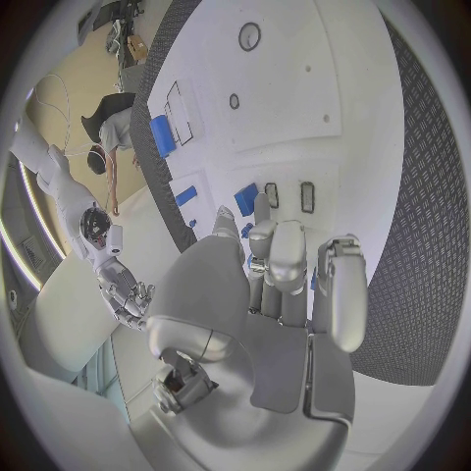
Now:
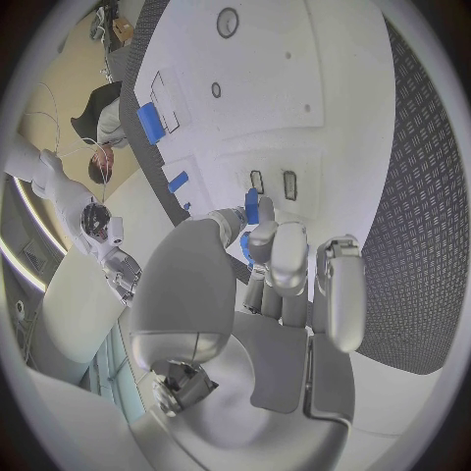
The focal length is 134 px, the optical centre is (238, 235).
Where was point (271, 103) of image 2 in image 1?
[290, 114]
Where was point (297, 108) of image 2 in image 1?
[316, 118]
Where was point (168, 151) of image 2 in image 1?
[177, 165]
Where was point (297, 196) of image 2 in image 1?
[315, 209]
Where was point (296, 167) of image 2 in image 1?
[315, 177]
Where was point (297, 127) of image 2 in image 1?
[316, 137]
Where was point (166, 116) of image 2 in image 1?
[179, 128]
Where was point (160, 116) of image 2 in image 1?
[172, 128]
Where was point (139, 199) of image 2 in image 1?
[143, 216]
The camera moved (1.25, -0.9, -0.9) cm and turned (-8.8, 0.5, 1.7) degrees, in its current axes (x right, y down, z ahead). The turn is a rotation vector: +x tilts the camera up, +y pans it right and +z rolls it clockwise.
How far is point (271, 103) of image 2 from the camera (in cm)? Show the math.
Match in image 1: (290, 114)
Lens distortion: too large to triangulate
Depth by eye ≈ 7.8 cm
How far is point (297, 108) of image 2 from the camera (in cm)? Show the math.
Match in image 1: (316, 118)
Lens distortion: too large to triangulate
Depth by eye ≈ 6.9 cm
